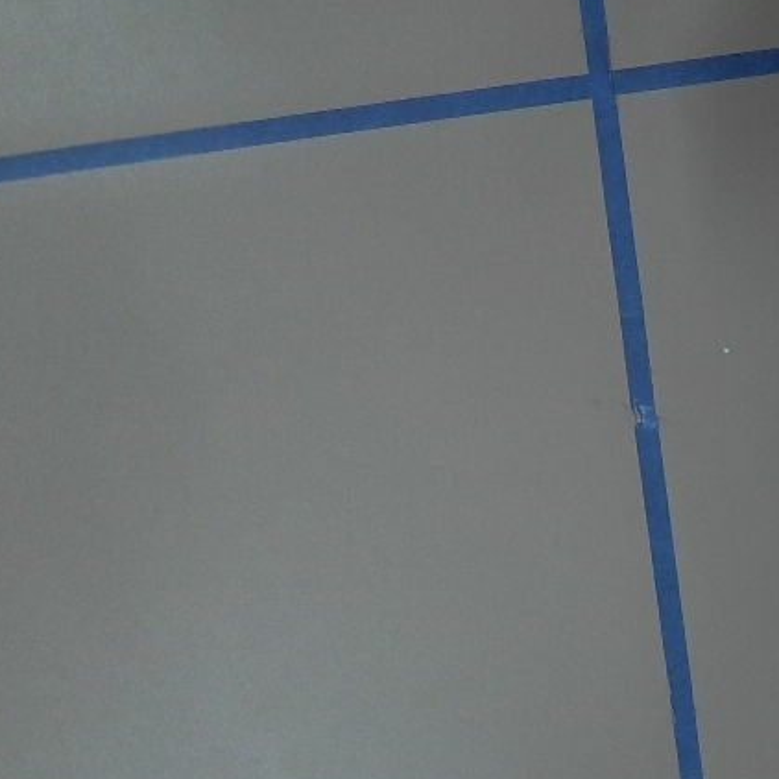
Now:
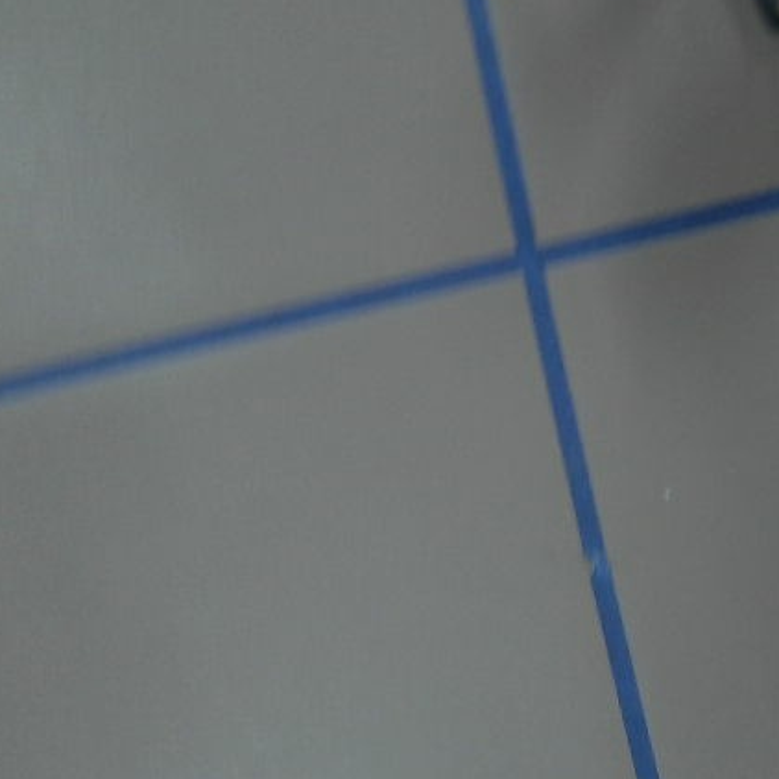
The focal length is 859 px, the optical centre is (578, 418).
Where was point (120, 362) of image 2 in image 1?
[150, 153]
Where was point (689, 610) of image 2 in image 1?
[734, 474]
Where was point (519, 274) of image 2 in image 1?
[589, 95]
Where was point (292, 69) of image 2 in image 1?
out of view
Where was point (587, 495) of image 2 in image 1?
[640, 345]
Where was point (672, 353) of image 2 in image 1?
[746, 201]
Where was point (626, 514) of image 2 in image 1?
[679, 368]
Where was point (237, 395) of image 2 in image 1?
[274, 201]
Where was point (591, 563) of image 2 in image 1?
[638, 415]
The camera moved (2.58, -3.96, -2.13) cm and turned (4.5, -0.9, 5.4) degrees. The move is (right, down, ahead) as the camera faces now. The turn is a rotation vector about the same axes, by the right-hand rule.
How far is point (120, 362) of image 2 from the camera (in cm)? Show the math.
Same point in image 1: (150, 153)
Lens distortion: small
Without the rotation = (150, 153) rotated by (-4.5, 0.9, -5.4) degrees = (155, 266)
Parallax in y = 266 - 362 = -96 px
Pixels from centre = 266 - 418 = -152 px
Depth = (focal length * move down - pixels from centre * move ahead) / parallax = (859 * (-3.96) - (-152) * (-2.13)) / (-96) = (-3401.64 - 323.76) / (-96) = -3725.4 / (-96) = 38.8 cm
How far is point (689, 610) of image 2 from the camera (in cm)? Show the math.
Same point in image 1: (734, 474)
Lens distortion: small
Without the rotation = (734, 474) rotated by (-4.5, 0.9, -5.4) degrees = (757, 527)
Parallax in y = 527 - 610 = -83 px
Pixels from centre = 527 - 418 = 109 px
Depth = (focal length * move down - pixels from centre * move ahead) / parallax = (859 * (-3.96) - 109 * (-2.13)) / (-83) = (-3401.64 - (-232.17)) / (-83) = -3169.47 / (-83) = 38.2 cm
